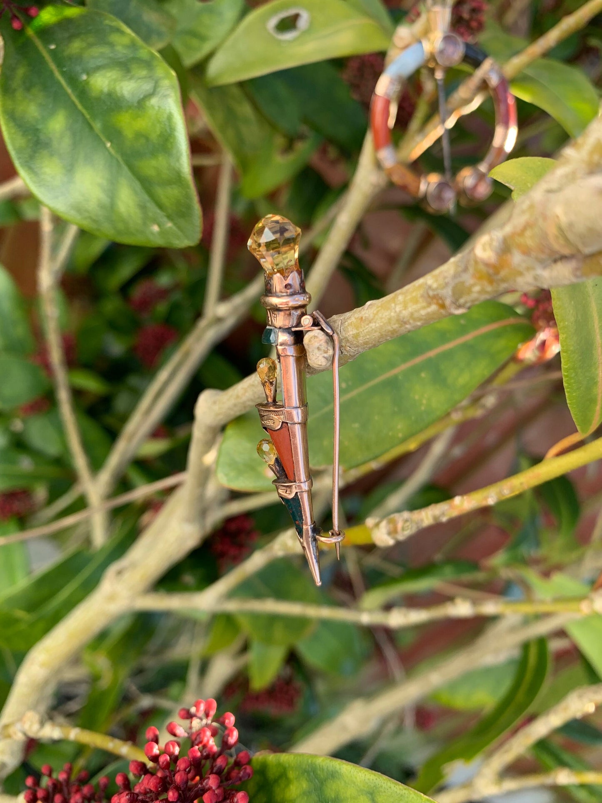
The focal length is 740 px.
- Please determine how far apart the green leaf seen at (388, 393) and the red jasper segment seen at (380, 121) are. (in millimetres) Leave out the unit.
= 58
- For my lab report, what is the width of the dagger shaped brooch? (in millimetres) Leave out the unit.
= 12
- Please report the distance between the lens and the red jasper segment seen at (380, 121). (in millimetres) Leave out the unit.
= 158
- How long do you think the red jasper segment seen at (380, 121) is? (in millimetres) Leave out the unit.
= 11
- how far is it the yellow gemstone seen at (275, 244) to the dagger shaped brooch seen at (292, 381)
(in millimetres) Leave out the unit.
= 22
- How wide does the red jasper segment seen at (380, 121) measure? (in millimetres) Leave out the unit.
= 4
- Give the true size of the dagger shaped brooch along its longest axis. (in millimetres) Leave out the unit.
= 58
